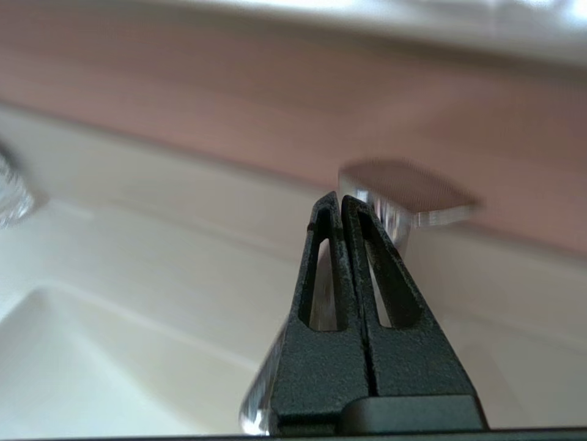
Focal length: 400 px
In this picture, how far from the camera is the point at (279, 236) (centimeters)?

37.0 centimeters

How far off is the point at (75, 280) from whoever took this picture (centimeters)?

38.2 centimeters

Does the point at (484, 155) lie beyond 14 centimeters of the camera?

yes

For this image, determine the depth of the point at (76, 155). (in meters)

0.446 meters

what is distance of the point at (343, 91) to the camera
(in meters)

0.259 meters

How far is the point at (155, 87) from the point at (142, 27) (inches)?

1.9 inches

